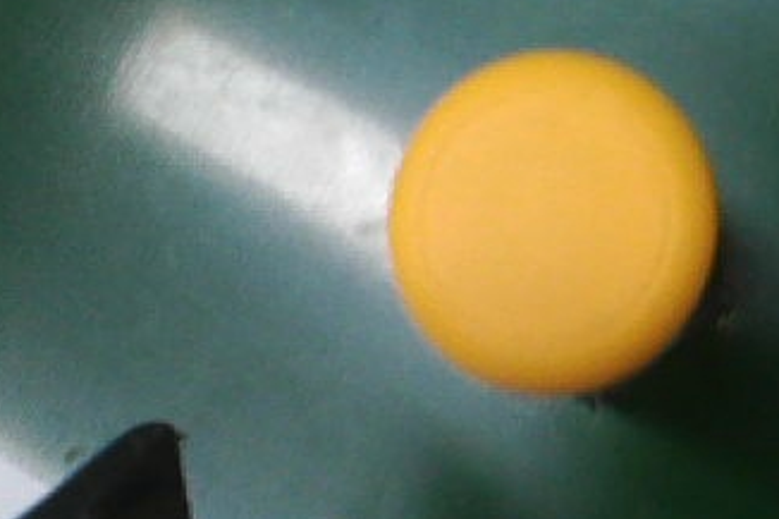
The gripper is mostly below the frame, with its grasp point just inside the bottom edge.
Which way and how far, horizontally and vertically, to line the fingers up with the yellow button located at column 553, row 197? Measure in centimetres. Format: JSON Positive means right and down.
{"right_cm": 0, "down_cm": -2}
Along the viewing direction, how far away is the yellow button located at column 553, row 197? Measure in centimetres. Format: JSON
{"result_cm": 13}
